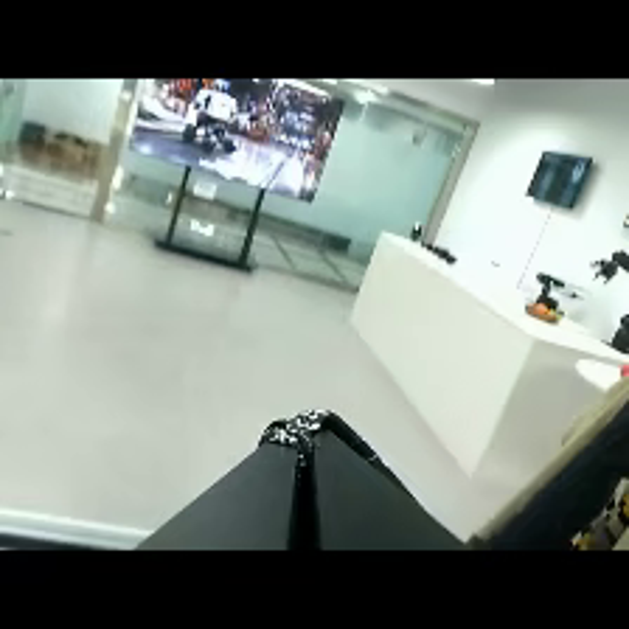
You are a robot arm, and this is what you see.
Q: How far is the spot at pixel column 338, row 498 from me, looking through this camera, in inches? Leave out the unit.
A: 4.7
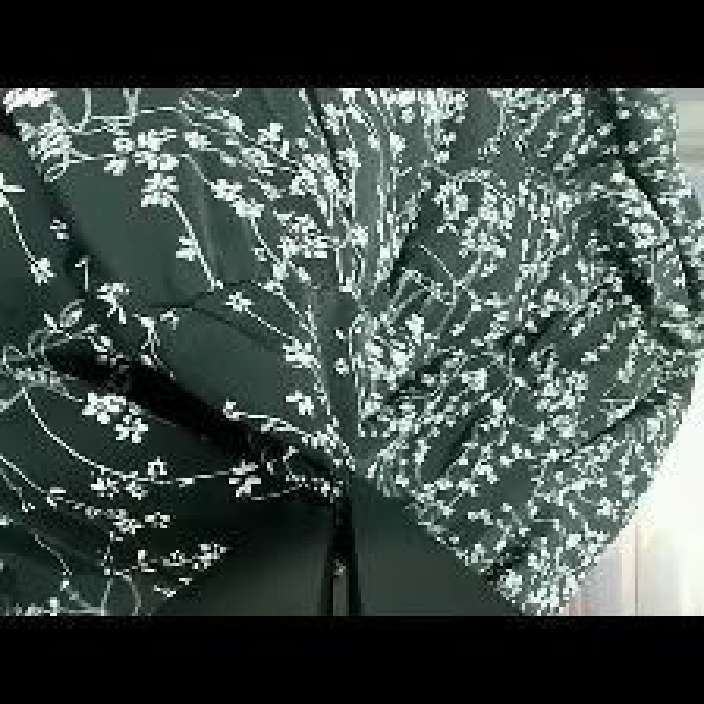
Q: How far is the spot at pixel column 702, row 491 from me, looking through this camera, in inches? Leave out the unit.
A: 26.4
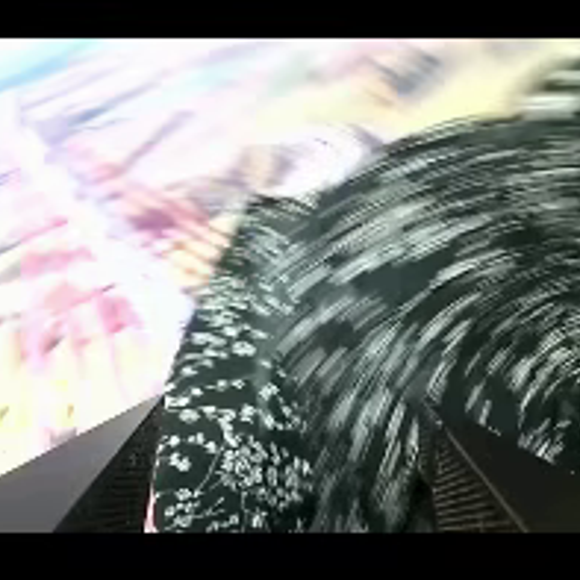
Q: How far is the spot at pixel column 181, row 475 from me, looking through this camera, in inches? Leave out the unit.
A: 18.3
